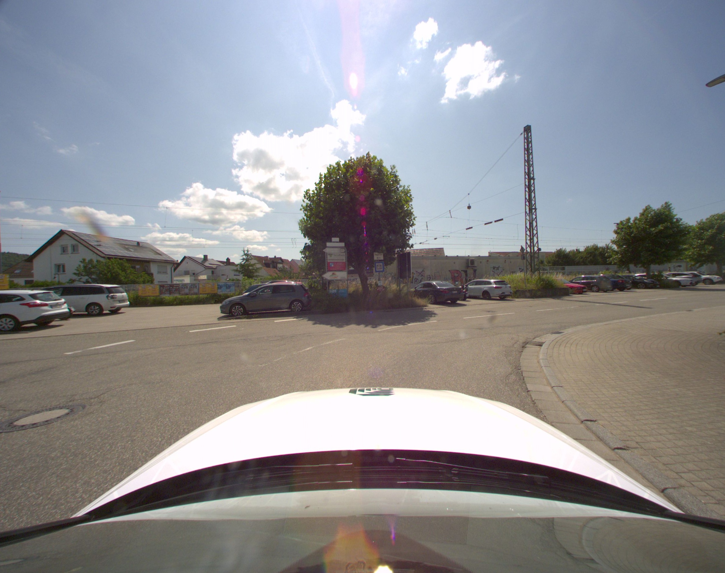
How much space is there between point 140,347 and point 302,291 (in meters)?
6.77

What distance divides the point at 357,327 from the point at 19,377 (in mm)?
7542

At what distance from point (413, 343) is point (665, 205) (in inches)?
1455

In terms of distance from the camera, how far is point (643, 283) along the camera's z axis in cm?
2669

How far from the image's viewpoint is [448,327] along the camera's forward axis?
919 cm

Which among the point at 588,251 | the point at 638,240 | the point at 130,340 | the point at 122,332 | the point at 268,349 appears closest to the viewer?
the point at 268,349

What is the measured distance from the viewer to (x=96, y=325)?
1095 cm

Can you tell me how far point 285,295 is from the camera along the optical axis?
12.9m

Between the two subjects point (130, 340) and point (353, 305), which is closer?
point (130, 340)

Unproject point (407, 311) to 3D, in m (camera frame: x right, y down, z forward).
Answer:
(1.96, 1.30, 13.50)

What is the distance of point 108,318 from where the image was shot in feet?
42.1

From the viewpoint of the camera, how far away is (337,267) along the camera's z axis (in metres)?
15.0

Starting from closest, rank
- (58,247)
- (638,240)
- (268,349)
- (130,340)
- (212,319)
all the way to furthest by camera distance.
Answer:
(268,349)
(130,340)
(212,319)
(638,240)
(58,247)

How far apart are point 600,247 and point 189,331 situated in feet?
282

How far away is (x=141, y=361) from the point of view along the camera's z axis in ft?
19.1

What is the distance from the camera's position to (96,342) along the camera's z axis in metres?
7.93

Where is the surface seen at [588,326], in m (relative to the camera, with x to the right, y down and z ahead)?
(6.93, 1.29, 8.51)

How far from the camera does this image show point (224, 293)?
21.3 meters

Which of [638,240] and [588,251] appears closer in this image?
[638,240]

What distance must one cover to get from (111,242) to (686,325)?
6133 cm

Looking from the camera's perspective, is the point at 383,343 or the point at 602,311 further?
the point at 602,311

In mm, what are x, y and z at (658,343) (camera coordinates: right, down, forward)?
(6339, 1258, 5918)

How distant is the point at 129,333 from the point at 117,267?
35.4 m
